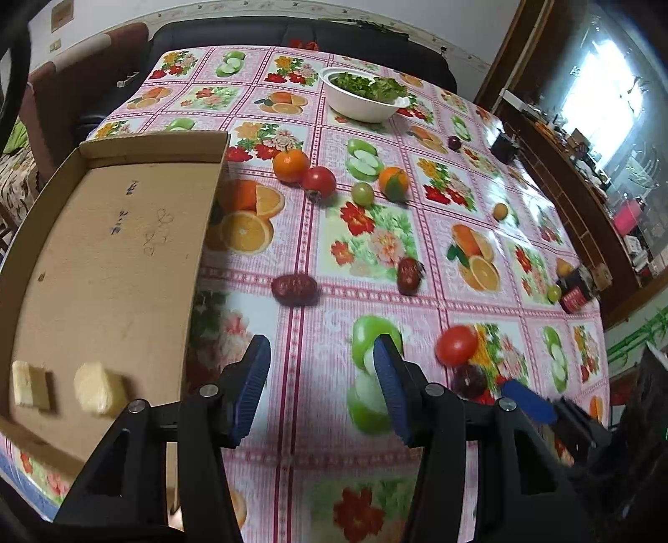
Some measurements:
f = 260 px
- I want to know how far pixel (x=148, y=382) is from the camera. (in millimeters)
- 125 mm
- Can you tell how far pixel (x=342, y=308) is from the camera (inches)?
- 7.4 in
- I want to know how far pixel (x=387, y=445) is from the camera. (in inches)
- 5.5 in
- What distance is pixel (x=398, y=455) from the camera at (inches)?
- 5.3 in
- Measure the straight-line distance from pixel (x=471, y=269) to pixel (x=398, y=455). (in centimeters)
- 19.3 cm
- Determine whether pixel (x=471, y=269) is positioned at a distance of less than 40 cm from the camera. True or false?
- True
